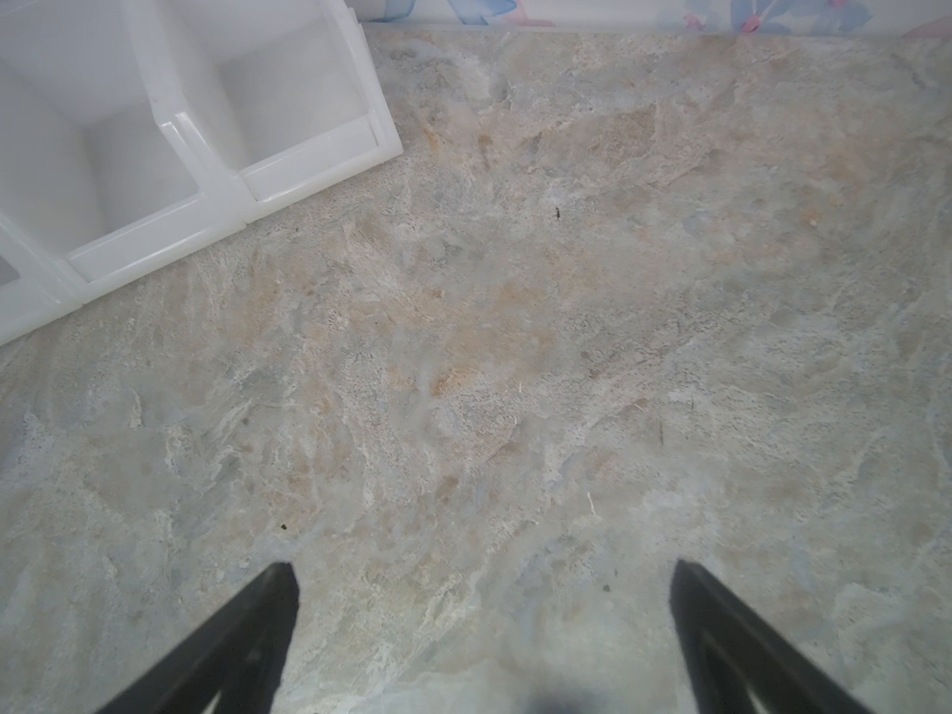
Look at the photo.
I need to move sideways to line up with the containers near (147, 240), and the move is 251 mm to the left.
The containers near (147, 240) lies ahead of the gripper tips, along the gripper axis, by 228 mm.
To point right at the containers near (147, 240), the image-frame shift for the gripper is up.
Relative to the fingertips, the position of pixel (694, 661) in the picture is lower.
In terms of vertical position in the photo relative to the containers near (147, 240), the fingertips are further down.
